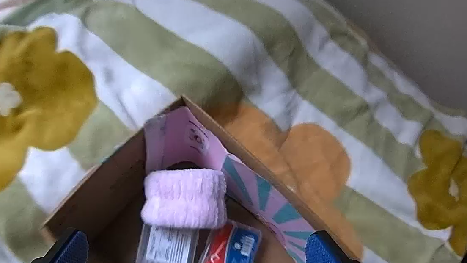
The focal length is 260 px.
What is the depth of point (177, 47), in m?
0.312
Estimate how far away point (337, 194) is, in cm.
31.6
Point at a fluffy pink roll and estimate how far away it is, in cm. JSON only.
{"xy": [182, 199], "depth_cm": 22.1}
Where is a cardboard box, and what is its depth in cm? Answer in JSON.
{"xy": [104, 206], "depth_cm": 24.3}
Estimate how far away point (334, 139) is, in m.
0.340
